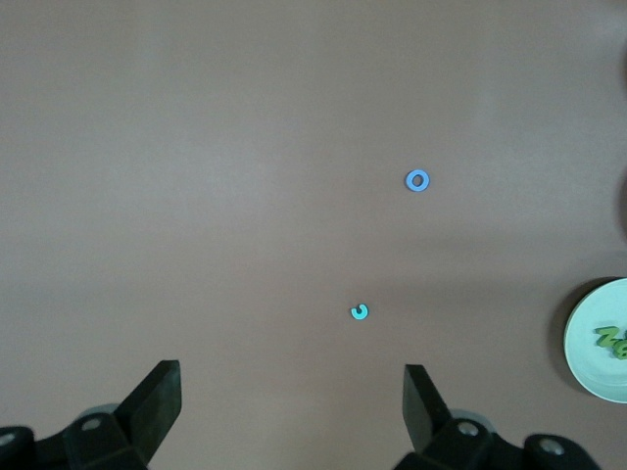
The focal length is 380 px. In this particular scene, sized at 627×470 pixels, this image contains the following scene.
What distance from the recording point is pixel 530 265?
592 millimetres

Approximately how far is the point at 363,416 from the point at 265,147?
0.466m

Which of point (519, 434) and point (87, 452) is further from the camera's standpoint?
point (519, 434)

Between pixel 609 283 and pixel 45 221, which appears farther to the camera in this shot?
pixel 45 221

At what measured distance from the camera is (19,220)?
61.3 centimetres

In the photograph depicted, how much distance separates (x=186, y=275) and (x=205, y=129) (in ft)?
0.766

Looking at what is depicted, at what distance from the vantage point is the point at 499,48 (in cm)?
56.3

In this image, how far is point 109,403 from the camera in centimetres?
63.9

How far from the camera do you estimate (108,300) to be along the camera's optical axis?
2.038ft

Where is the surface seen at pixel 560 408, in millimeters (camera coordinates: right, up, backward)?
(398, -277, -613)

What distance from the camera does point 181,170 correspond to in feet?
1.956

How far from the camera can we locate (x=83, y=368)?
0.634m

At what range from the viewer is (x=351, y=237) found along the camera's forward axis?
598mm

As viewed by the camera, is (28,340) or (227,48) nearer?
(227,48)

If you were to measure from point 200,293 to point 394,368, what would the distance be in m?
0.338

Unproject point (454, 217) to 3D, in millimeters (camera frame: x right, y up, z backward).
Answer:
(214, 33, -589)

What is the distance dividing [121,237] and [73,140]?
0.557ft

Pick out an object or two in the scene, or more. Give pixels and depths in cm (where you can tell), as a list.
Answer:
- small teal letter (360, 312): 60.6 cm
- blue ring-shaped letter (417, 181)
